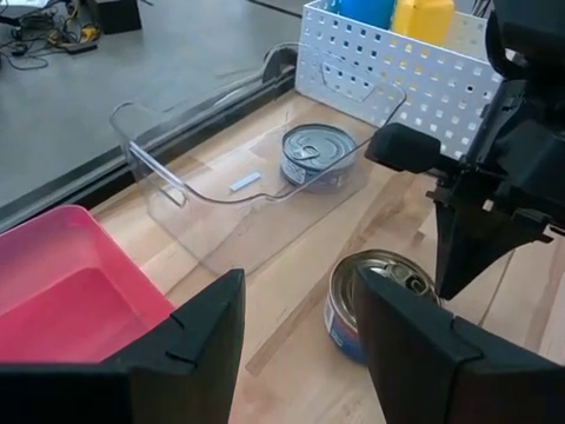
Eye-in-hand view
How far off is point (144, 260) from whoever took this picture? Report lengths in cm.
Somewhere near 34.4 cm.
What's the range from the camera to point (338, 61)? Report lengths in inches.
Point (338, 61) sits about 20.1 in away.
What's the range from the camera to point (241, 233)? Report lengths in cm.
The depth is 37.3 cm.
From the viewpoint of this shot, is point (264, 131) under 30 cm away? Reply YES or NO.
NO
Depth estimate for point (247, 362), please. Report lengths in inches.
Roughly 11.3 in.
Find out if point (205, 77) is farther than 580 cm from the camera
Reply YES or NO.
NO
